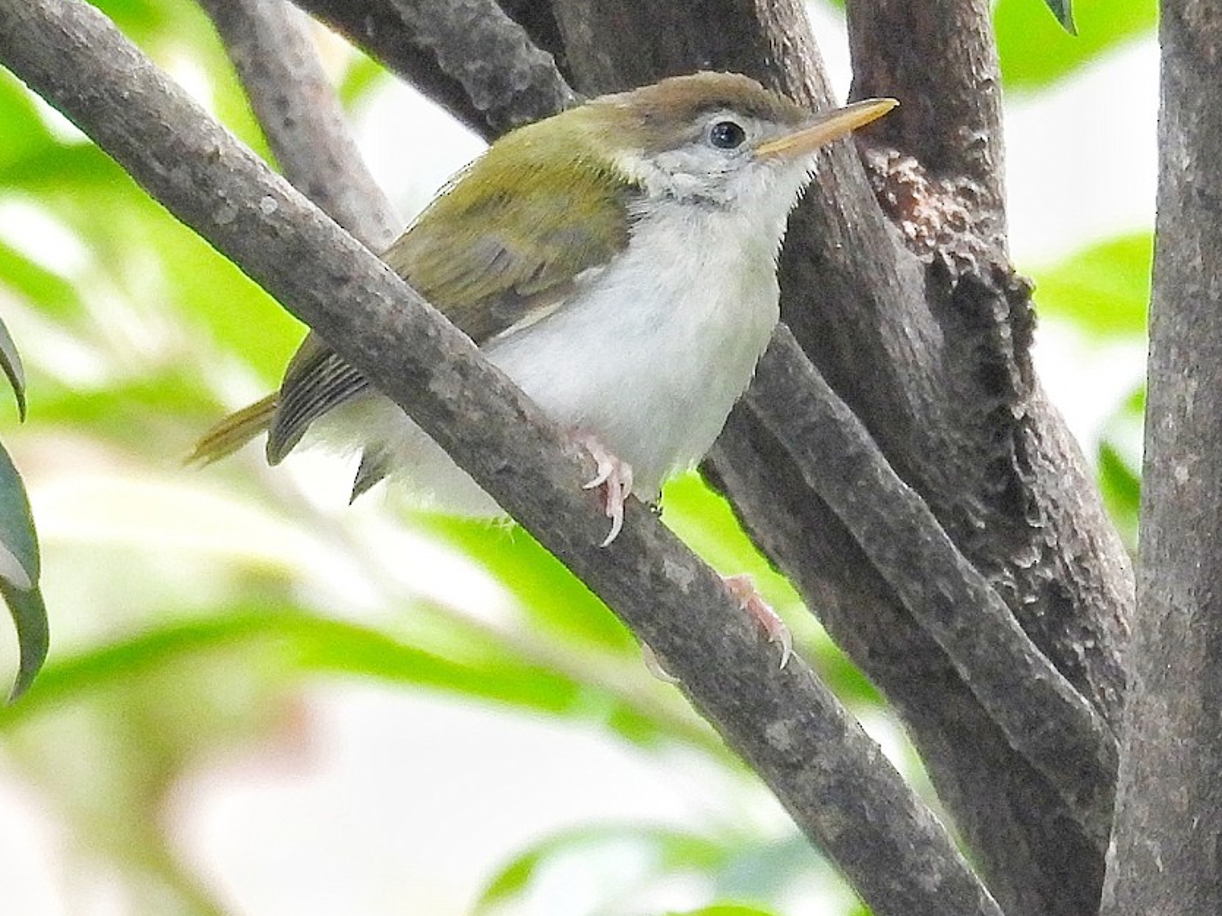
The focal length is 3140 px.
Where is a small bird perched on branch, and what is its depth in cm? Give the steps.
Location: (587, 284)
Opposite edges: (198, 463), (887, 100)
Apparent span = sqrt((887 - 198)^2 + (463 - 100)^2) = 779 px
Actual span ≈ 10.8 cm
Distance from the camera = focal length * actual span / apparent span = 3140 * 10.8 / 779 = 43.5 cm
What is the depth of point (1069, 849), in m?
0.356
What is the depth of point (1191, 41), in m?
0.279
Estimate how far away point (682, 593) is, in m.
0.320
